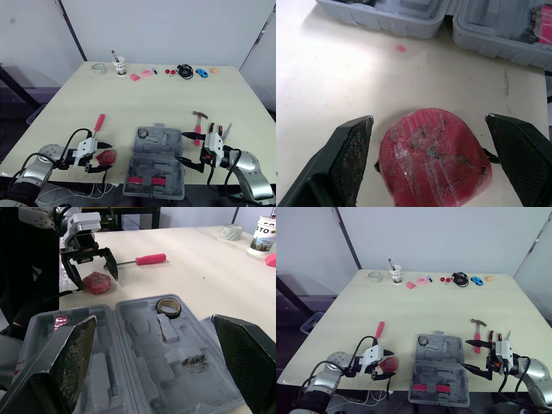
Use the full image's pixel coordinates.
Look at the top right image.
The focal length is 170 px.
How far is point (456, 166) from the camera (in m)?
0.085
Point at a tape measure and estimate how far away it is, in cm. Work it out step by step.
Position in the image: (433, 157)
Edges: (384, 181), (477, 141)
Apparent size = sqrt((477 - 384)^2 + (181 - 141)^2) = 101 px
Real size ≈ 5.3 cm
Depth = focal length * real size / apparent size = 170 * 5.3 / 101 = 8.9 cm
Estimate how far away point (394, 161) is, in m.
0.087
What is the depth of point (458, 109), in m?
0.112
